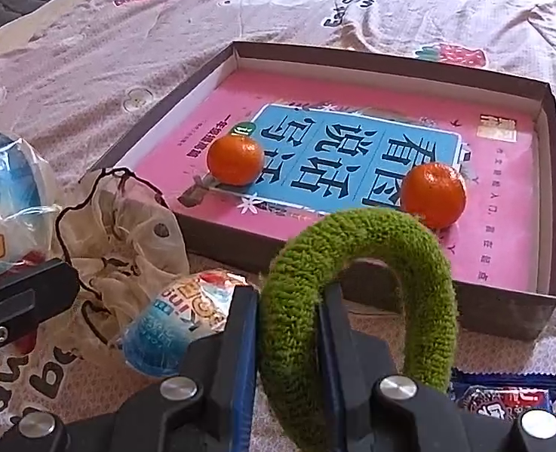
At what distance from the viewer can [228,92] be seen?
0.420 meters

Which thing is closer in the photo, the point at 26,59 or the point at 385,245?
the point at 385,245

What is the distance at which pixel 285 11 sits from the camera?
533mm

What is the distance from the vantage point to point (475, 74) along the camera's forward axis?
0.355 meters

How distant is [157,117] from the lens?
36.5 centimetres

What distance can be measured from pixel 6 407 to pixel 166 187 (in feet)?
0.631

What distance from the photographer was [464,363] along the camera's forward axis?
21.5 centimetres

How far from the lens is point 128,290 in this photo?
22.9 centimetres

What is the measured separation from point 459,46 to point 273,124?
236 mm

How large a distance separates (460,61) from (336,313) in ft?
1.326

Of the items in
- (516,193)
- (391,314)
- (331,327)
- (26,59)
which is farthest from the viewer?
(26,59)

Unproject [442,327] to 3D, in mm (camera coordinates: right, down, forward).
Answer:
(46, 30, 124)

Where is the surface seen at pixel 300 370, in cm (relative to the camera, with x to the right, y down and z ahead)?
(0.5, 3.6, 11.0)

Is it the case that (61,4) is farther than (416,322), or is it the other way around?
(61,4)

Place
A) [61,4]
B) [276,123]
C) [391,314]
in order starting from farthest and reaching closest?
[61,4] > [276,123] > [391,314]

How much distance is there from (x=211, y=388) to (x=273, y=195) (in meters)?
0.235

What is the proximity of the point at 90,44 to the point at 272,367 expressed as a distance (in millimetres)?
563

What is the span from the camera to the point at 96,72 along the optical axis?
0.481 m

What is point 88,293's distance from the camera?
8.94 inches

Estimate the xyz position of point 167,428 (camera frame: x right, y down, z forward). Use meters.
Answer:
(-0.019, 0.036, 0.075)

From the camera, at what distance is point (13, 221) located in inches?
5.17
